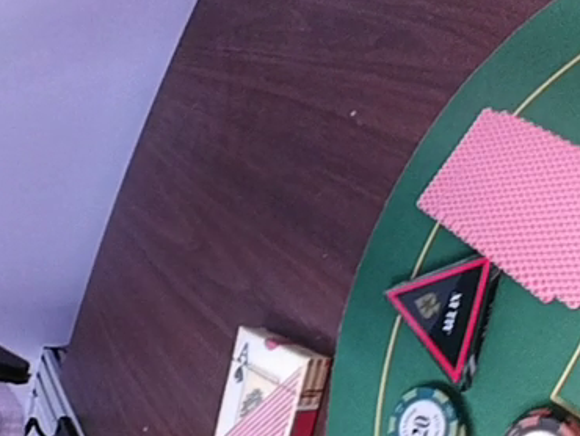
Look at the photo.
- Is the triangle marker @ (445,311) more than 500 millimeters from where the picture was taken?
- No.
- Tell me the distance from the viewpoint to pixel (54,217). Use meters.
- Around 0.573 meters.
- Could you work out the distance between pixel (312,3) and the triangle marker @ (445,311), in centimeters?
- Around 25.5 centimeters.
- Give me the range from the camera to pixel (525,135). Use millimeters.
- Around 239 millimeters.
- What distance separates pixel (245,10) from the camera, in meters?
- Around 0.447 meters.
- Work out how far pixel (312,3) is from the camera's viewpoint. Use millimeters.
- Around 382 millimeters.
